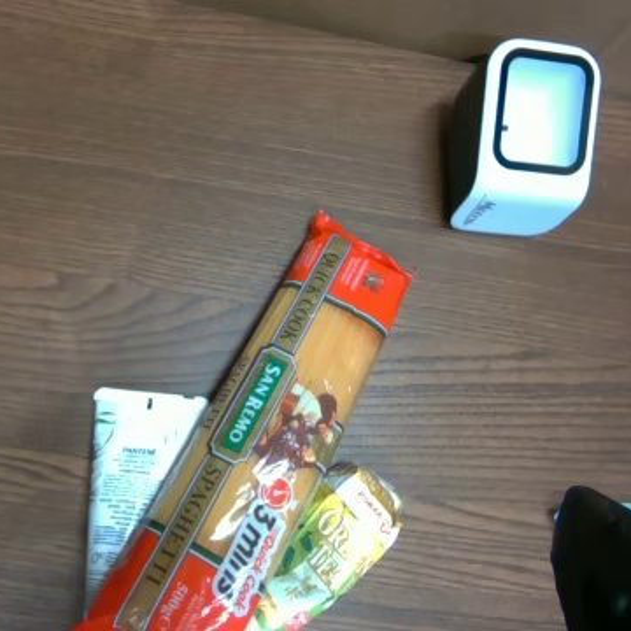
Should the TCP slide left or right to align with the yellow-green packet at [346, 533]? right
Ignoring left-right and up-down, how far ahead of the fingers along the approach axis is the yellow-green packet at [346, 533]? 17.8cm
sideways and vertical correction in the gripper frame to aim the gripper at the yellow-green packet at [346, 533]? right by 6.0cm / down by 19.4cm
